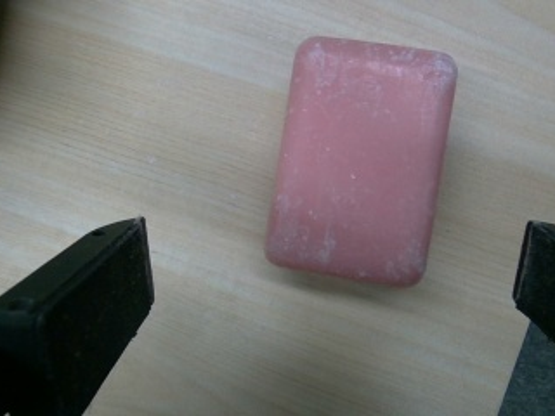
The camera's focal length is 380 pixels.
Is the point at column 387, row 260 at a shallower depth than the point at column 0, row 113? yes
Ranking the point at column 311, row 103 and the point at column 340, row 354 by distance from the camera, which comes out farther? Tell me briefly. Farther: the point at column 340, row 354
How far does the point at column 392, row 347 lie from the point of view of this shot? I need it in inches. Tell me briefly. Roughly 5.7 inches from the viewpoint.
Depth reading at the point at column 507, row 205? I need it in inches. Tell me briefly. Estimated at 5.4 inches.
